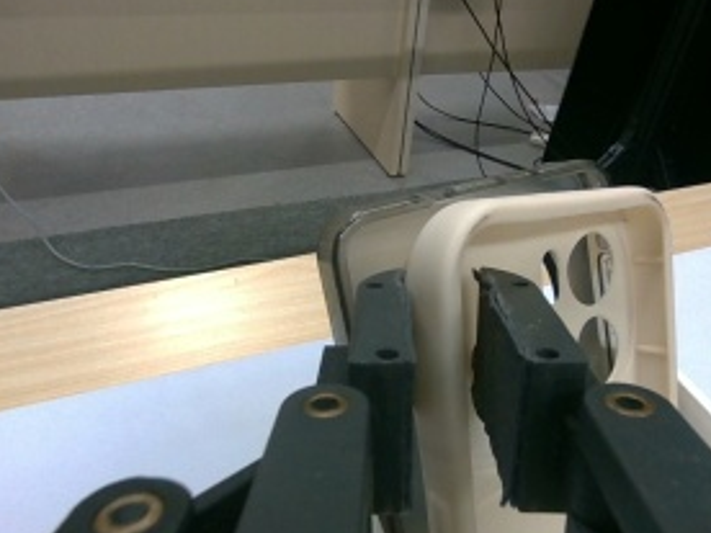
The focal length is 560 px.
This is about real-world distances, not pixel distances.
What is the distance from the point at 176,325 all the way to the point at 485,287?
26.0 centimetres

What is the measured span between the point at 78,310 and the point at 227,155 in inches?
65.51

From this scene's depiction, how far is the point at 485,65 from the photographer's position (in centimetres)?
165.4

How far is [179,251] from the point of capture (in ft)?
4.863

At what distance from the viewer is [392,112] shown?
171.1cm

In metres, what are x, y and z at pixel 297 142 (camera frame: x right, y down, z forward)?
(-0.202, -0.438, 2.016)

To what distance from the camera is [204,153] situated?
192.5 cm

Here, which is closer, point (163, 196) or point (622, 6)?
point (622, 6)

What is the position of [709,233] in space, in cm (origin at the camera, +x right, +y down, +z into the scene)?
(28.5, -2.7, 42.9)

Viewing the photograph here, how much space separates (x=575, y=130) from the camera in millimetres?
1470

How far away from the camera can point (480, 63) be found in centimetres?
164.8

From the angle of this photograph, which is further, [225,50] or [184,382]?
[225,50]

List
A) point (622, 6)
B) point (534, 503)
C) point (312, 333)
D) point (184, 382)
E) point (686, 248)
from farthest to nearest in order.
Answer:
1. point (622, 6)
2. point (686, 248)
3. point (312, 333)
4. point (184, 382)
5. point (534, 503)

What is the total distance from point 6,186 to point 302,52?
947 mm

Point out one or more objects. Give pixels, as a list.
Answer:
- cream phone case (534, 215)
- clear case (367, 235)

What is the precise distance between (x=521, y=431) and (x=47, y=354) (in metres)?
0.290

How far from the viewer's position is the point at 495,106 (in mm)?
2197

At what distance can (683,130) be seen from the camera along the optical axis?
131.8 cm
